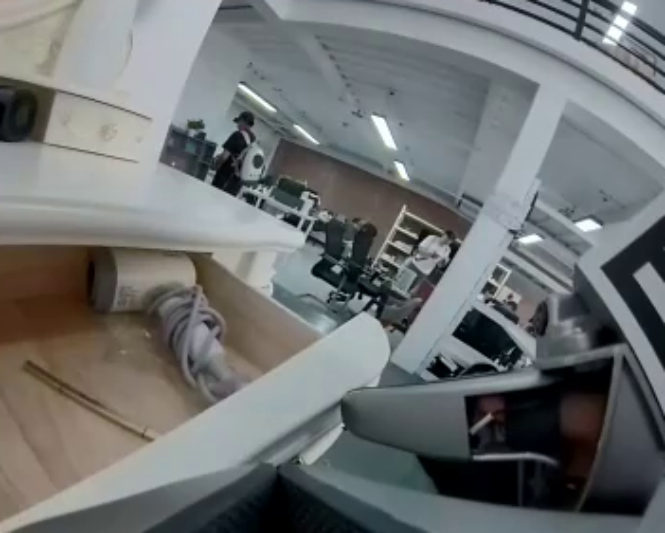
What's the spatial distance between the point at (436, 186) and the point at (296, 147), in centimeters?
259.1 centimeters.
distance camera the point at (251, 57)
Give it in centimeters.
376.5 centimeters.
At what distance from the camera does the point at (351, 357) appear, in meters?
0.194 meters.
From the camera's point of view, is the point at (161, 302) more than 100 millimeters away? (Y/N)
Y.
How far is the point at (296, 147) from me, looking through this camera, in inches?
208.0 inches.
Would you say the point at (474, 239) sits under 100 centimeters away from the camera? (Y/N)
N.
